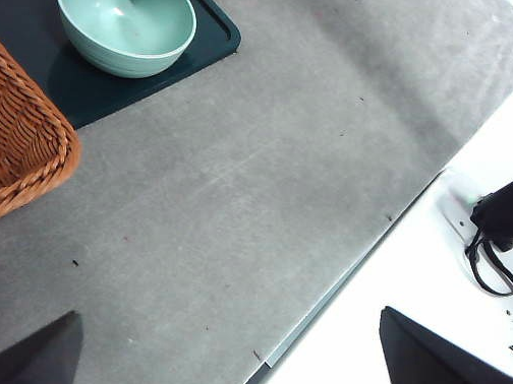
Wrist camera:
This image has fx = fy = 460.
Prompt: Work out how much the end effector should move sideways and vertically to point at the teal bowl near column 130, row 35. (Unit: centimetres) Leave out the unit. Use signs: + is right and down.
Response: -10.3, -7.4

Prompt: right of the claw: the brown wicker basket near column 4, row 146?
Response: no

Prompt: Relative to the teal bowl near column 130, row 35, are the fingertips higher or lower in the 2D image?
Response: lower

